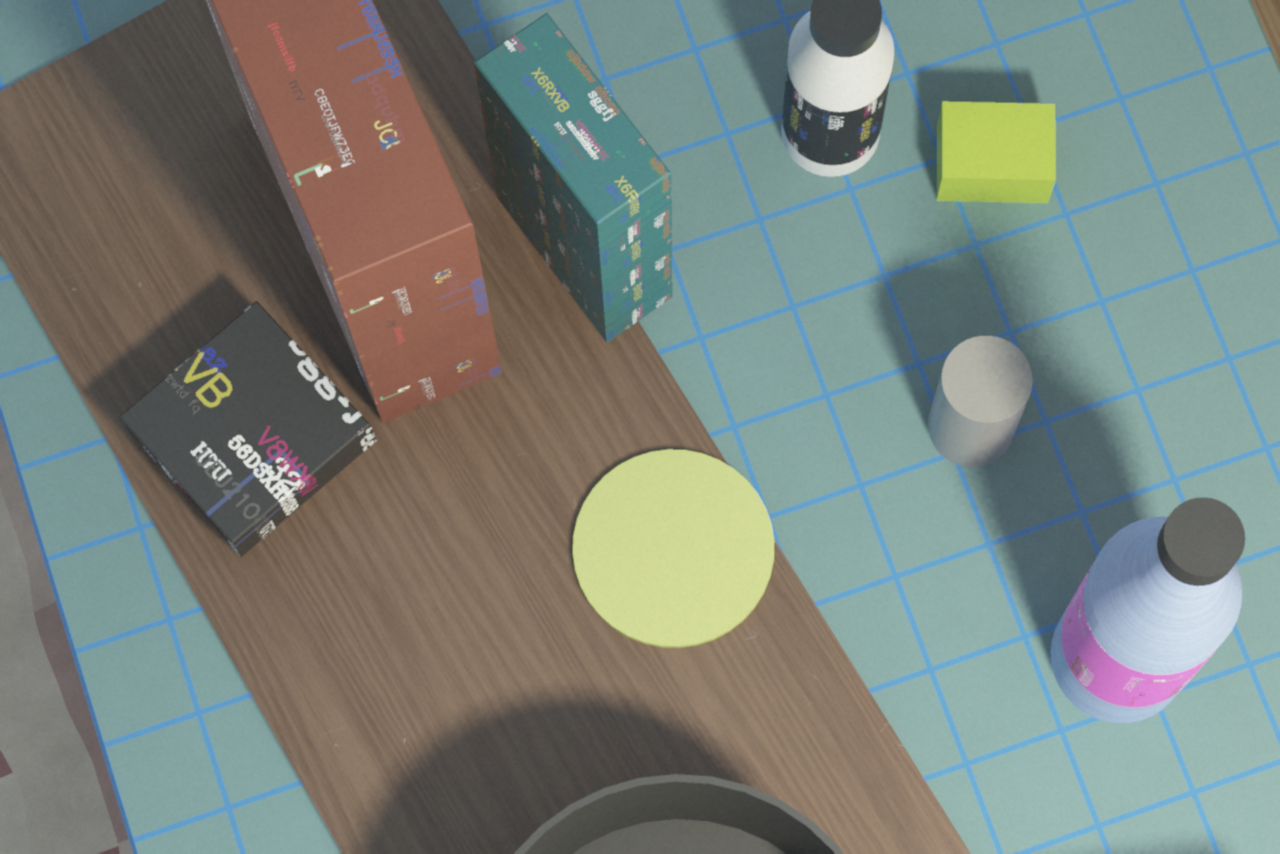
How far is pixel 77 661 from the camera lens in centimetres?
137.6

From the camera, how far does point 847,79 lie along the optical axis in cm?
132.6

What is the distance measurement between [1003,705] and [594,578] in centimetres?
18.8

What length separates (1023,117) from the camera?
55.24 inches

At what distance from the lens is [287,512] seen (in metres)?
1.382

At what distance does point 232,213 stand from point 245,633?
196mm

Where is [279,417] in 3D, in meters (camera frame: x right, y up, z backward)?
(-0.159, 0.004, -1.370)

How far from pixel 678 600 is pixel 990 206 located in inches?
9.22

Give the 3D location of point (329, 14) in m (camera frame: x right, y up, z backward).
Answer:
(-0.122, 0.163, -1.227)

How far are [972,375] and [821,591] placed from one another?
125mm

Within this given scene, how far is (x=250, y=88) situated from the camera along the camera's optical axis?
122.0 centimetres

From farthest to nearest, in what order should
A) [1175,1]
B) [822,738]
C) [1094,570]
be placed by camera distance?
[1175,1]
[822,738]
[1094,570]

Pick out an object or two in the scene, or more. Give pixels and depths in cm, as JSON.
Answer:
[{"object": "block", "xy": [996, 152], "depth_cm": 139.9}]

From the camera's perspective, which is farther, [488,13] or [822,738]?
[488,13]

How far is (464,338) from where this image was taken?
1334 mm

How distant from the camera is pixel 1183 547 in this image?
1.146m

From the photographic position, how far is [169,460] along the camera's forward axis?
1.366 m
